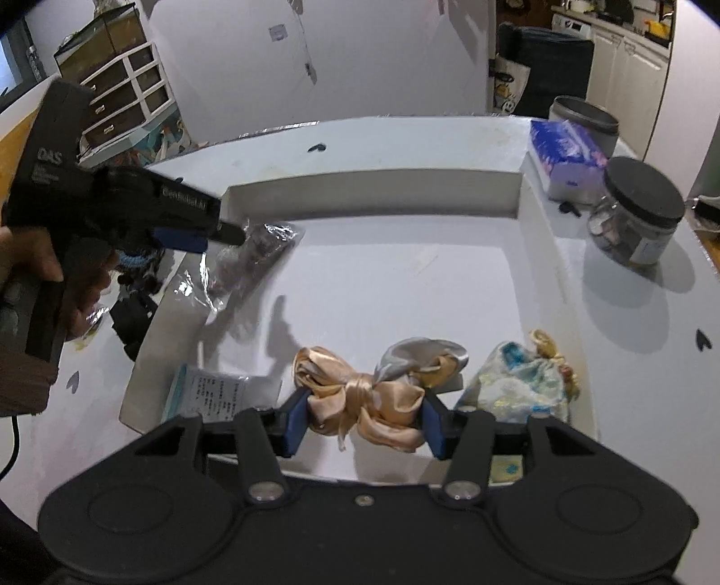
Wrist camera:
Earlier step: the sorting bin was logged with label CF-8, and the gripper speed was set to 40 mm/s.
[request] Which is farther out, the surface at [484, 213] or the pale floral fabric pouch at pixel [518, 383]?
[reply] The surface at [484, 213]
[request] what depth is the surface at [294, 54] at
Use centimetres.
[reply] 84.9cm
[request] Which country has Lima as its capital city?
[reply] Peru
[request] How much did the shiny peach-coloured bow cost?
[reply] The photo doesn't show what the bow cost, so I can't tell.
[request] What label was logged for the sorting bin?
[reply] The sorting bin was logged with label CF-8.
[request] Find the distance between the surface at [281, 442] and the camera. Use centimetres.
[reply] 9.0cm
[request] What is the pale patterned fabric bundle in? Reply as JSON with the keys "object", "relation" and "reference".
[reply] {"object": "pale patterned fabric bundle", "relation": "in", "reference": "shallow white tray"}
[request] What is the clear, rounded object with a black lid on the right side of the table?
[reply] A jar
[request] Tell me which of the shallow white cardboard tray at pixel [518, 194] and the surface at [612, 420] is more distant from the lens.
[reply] The shallow white cardboard tray at pixel [518, 194]
